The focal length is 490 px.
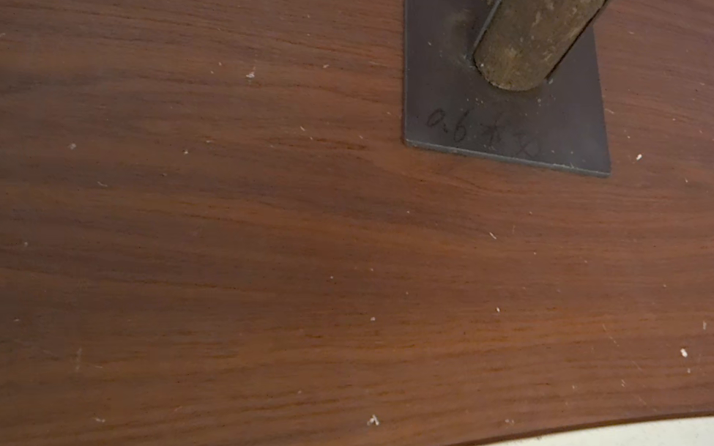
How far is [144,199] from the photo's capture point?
26.8 centimetres

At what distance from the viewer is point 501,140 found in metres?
0.303

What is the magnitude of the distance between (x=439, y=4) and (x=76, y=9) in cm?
20.4

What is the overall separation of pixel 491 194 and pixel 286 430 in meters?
0.165

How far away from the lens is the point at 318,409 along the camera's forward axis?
0.241 meters

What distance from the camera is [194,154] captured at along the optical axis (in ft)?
0.916

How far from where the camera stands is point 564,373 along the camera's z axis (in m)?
0.259

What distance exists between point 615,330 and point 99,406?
26.4cm

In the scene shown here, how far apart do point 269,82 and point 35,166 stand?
0.376ft

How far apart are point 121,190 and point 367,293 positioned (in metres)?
0.126

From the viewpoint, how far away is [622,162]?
1.031ft

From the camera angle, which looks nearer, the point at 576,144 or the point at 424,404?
the point at 424,404

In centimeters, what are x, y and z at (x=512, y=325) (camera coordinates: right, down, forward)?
(8.8, 5.5, 26.6)

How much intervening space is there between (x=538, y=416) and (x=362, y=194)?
150mm

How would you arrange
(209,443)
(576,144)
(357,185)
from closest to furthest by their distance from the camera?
(209,443), (357,185), (576,144)

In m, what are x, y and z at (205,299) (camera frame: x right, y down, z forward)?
(-0.068, 0.035, 0.254)

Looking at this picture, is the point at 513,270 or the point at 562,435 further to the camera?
the point at 513,270

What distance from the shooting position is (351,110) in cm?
30.0

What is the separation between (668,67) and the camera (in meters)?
0.353

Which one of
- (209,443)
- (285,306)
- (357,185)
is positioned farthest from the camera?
(357,185)

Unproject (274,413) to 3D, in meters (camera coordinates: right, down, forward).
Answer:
(-0.036, 0.083, 0.239)

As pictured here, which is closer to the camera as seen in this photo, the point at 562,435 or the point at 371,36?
the point at 562,435

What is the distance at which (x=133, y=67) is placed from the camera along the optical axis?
29.3 cm
